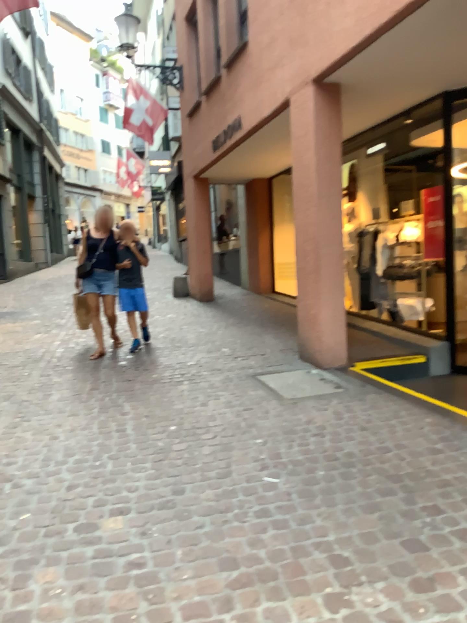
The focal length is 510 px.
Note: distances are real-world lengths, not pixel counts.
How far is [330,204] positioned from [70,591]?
12.4 feet

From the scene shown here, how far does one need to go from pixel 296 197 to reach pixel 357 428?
2318 mm

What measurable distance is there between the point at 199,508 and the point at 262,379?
2.15 metres

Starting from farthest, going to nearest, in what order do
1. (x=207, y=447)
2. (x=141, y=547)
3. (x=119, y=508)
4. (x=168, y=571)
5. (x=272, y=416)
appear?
(x=272, y=416) > (x=207, y=447) > (x=119, y=508) > (x=141, y=547) > (x=168, y=571)

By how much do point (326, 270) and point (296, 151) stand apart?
1164mm

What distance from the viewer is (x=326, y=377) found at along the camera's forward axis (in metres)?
4.62

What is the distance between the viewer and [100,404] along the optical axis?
405cm

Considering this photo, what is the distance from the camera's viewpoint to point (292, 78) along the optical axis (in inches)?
193

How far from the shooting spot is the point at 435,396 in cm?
458

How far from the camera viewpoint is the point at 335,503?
247 cm

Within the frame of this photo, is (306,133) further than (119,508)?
Yes

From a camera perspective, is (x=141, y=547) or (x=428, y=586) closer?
(x=428, y=586)

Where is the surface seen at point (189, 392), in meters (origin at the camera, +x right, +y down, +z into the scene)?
(-0.36, 0.73, 4.27)

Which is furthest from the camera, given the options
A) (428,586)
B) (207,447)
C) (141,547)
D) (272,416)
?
(272,416)

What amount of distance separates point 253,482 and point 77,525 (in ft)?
2.96

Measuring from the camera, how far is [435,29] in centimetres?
357

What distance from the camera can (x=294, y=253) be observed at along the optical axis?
494 cm

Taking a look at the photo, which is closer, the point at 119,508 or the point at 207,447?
the point at 119,508

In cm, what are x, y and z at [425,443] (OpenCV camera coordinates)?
(116, 83, 307)

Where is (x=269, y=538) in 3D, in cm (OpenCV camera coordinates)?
(16, 101, 222)

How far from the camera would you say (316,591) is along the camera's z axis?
1.87 metres

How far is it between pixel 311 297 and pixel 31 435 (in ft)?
8.93

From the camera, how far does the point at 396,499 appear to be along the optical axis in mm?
2479
